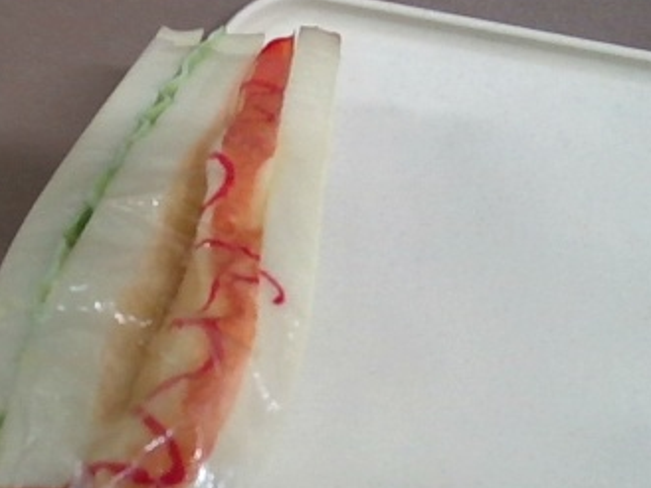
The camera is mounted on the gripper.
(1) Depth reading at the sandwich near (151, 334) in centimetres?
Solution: Around 13.4 centimeters
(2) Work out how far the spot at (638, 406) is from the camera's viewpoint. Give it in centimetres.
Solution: Around 31.8 centimeters
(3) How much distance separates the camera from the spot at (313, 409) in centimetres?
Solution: Around 30.6 centimeters
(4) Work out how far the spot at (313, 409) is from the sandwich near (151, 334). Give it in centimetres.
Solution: Around 18.1 centimeters
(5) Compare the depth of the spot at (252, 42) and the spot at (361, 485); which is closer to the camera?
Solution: The spot at (252, 42)
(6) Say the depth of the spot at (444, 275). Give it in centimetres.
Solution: Around 30.2 centimeters
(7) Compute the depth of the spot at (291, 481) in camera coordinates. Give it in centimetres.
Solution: Around 31.1 centimeters
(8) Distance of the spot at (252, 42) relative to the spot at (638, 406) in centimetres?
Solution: Around 21.9 centimeters
